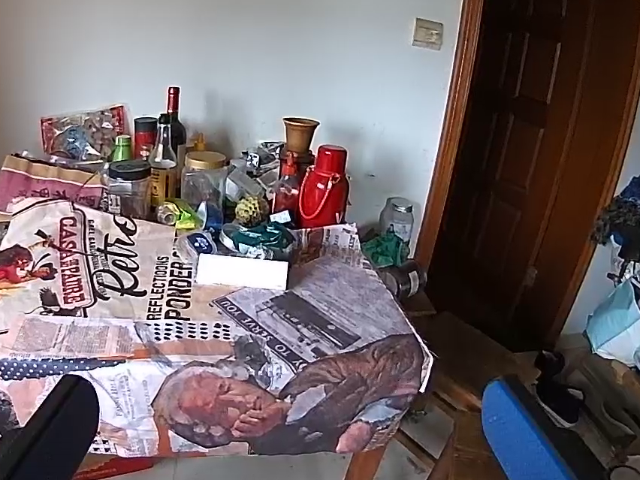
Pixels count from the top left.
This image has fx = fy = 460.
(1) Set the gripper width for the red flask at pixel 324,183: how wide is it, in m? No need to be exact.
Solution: 0.10 m
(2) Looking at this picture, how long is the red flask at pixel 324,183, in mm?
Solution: 176 mm
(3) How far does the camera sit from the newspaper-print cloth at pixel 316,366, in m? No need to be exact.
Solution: 0.65 m
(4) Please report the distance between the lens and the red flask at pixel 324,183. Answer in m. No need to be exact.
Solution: 0.99 m
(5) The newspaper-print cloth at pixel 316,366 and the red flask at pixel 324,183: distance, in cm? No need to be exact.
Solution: 46 cm
